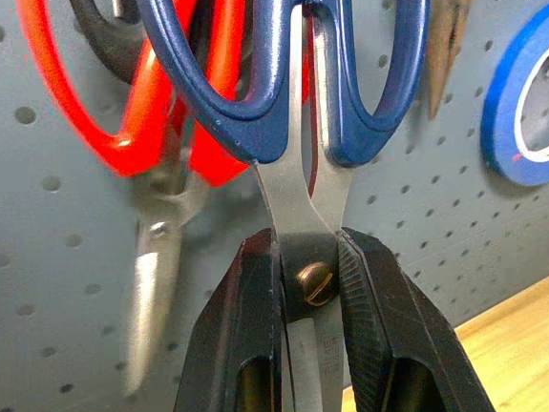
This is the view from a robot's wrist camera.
**Tell me how far into the scene the point at (x=5, y=21) sits, measured from the camera.**
Its depth is about 4.1 inches.

**Is the point at (x=530, y=219) in excess of 30 inches from the lens?**
no

**How much more depth does the point at (x=56, y=331) have than the point at (x=346, y=187)?**
That's about 2.4 inches.

**Which is more close to camera, the point at (x=242, y=278) or the point at (x=398, y=71)?**
The point at (x=242, y=278), I think.

**How far away from the viewer does the point at (x=20, y=185) sit?**
I'd say 4.9 inches.

**Kindly provide the distance between the point at (x=5, y=21) and the point at (x=20, y=185).**
~2.0 inches

**Could you tell me how far apart the point at (x=398, y=71) and the point at (x=346, y=187) really are?**
My estimate is 1.3 inches.

**Say how far the point at (x=530, y=219) is from the point at (x=242, y=278).**
Somewhere around 11.9 inches.

